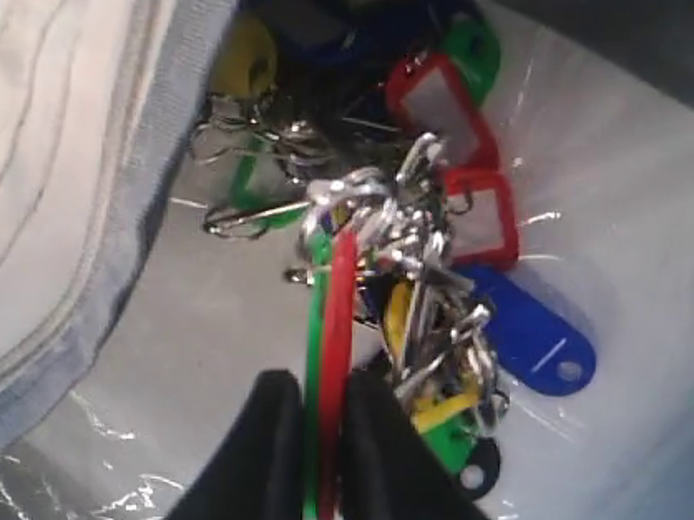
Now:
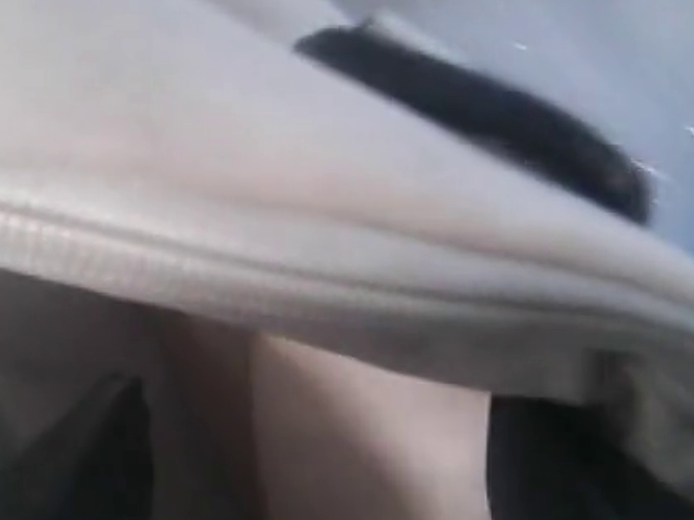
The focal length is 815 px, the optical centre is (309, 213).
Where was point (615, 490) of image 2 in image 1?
on the gripper
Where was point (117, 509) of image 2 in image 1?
on the gripper
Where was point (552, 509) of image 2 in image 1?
on the gripper
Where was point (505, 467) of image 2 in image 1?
on the gripper
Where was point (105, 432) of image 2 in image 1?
on the gripper
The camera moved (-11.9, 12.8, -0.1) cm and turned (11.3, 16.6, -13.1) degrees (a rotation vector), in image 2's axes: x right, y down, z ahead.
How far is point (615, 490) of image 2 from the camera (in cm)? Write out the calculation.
In image 1: it moves with the camera, so can't triangulate
Depth ~ 8.6 cm
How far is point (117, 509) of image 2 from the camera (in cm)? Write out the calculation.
In image 1: it moves with the camera, so can't triangulate
Depth ~ 11.1 cm
